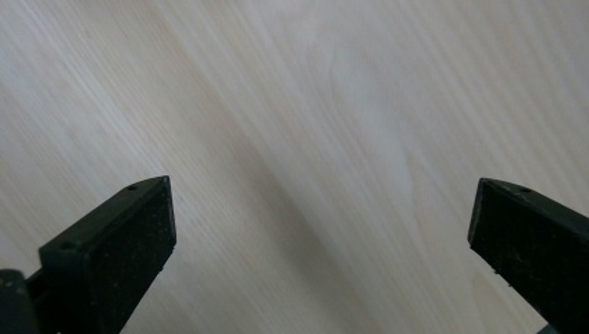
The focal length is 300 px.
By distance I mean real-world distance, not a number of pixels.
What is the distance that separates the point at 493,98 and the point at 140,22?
0.204 m

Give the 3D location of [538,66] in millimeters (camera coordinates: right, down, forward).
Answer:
(150, -62, 184)

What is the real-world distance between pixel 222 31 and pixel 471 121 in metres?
0.152

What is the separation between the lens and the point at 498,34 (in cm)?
18.0

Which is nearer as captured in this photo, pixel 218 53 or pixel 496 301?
pixel 218 53

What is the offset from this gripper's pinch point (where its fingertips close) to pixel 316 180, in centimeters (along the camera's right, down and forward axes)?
(0.4, 0.1, 5.7)

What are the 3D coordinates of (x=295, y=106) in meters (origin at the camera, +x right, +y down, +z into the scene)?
(0.001, -0.033, 0.167)

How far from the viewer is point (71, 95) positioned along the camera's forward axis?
0.153 m

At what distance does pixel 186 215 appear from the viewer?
0.162 meters

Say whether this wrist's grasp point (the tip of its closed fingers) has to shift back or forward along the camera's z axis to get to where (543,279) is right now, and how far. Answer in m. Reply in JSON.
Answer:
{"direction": "back", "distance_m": 0.046}

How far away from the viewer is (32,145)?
0.152 metres

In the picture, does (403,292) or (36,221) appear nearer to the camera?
(36,221)

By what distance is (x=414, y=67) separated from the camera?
17.4 cm

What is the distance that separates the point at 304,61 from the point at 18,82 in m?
0.146

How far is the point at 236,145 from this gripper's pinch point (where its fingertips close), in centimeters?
6.8

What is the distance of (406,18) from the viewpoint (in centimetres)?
17.3

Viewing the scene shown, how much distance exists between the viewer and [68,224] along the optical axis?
153mm

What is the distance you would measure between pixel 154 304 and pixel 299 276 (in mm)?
79

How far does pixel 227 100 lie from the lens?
16.2cm

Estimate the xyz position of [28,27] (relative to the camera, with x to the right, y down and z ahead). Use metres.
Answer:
(-0.133, -0.070, 0.150)

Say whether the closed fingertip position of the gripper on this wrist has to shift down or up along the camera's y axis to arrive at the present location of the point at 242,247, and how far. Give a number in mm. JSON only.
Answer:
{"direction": "down", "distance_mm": 38}

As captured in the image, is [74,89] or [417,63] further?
[417,63]

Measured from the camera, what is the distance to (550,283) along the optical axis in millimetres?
65

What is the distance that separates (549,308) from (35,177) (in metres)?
0.208

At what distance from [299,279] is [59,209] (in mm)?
132
